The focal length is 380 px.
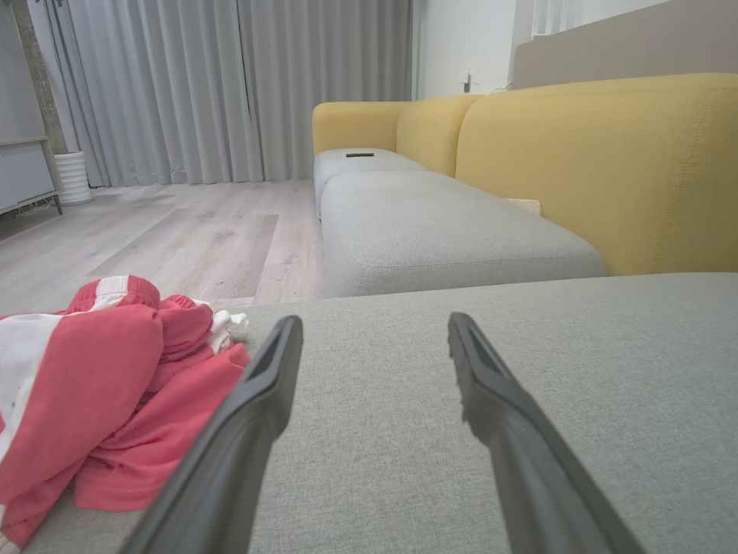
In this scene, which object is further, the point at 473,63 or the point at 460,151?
the point at 473,63

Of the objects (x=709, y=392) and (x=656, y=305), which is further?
(x=656, y=305)

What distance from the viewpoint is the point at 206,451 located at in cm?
6.4

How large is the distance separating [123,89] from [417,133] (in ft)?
9.063

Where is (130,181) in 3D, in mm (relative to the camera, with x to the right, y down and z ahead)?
(-2269, -905, 3585)

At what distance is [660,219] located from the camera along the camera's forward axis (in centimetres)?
71.2

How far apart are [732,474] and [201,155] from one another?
4.006 m

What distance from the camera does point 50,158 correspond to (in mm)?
2456

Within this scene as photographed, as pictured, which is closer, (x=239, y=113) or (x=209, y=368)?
(x=209, y=368)

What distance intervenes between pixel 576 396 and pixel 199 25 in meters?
4.013

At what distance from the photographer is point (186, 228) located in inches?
85.45

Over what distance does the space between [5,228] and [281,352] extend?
311.0 cm

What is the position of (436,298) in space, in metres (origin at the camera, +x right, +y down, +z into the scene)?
(0.088, 0.028, 0.490)

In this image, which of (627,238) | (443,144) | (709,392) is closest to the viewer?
(709,392)

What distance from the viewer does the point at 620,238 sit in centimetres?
78.6

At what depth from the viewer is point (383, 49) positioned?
3.527 metres

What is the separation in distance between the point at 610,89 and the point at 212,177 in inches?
139.10

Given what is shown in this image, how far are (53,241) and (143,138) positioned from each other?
73.84 inches

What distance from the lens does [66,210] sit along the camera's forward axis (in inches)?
105.46

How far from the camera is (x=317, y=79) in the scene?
352.9 cm

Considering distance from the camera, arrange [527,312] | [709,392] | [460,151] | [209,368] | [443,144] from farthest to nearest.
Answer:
1. [443,144]
2. [460,151]
3. [527,312]
4. [709,392]
5. [209,368]

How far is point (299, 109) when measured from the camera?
11.823ft

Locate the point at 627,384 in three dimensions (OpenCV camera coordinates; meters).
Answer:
(0.220, 0.091, 0.308)
